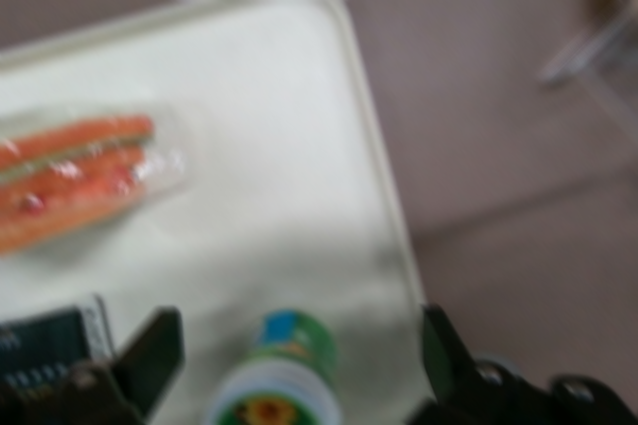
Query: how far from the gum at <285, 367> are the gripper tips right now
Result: Approximately 29 millimeters.
